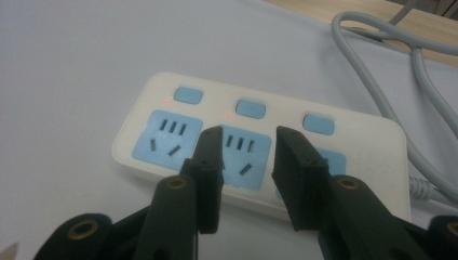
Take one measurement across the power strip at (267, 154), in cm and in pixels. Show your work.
Physical span ≈ 7.2 cm
Opposite edges: (255, 210), (280, 96)
Span in pixels = √((280 - 255)² + (210 - 96)²) = 117 px
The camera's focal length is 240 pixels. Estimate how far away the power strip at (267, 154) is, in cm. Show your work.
Distance from the camera = focal length · physical span / span in pixels = 240 · 7.2 / 117 = 14.8 cm
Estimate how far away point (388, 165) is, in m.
0.13
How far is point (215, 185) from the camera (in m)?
0.07
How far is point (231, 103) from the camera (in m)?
0.15
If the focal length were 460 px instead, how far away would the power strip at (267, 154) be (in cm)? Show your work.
Distance from the camera = focal length · physical span / span in pixels = 460 · 7.2 / 117 = 28.3 cm
